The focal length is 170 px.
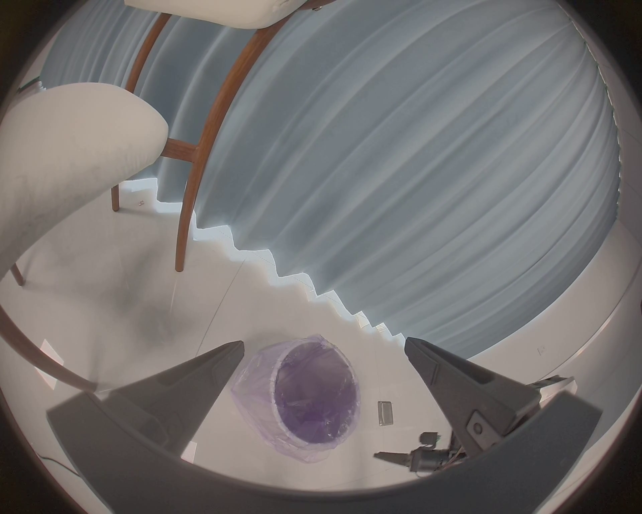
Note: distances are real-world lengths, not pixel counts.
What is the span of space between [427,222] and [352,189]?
0.347 metres

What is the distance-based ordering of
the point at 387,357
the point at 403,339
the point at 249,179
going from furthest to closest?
the point at 403,339, the point at 387,357, the point at 249,179

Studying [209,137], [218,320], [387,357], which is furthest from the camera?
[387,357]

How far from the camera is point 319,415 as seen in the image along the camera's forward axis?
1.087 ft

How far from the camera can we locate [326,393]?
1.211 feet

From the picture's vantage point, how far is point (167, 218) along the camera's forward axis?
504 millimetres

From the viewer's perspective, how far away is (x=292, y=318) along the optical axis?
2.145 ft

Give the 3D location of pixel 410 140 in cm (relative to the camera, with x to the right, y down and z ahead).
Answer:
(24.7, -32.1, 39.0)

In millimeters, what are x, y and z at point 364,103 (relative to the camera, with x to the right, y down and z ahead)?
(113, -397, 349)

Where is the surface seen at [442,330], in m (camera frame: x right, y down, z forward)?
(0.818, 0.498, 0.968)

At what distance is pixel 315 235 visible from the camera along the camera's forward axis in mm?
575

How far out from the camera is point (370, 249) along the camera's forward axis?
635 millimetres

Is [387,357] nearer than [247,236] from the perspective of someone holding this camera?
No

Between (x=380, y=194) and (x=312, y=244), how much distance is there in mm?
282

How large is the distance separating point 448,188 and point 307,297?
0.704 metres

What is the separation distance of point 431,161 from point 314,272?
647 millimetres

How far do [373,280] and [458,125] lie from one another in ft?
2.215

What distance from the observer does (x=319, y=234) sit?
57.0cm

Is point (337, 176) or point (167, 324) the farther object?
point (337, 176)

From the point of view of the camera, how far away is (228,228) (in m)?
0.661

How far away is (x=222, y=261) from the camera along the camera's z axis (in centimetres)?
58.9

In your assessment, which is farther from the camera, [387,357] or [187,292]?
[387,357]

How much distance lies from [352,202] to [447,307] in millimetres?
852
